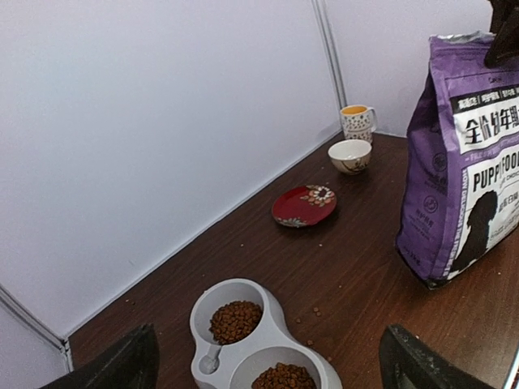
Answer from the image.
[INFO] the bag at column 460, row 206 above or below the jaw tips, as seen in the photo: above
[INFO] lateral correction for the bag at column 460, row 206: right
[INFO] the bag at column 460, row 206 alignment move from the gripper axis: right by 22.9cm / down by 2.9cm
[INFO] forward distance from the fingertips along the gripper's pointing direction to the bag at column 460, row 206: 18.5cm
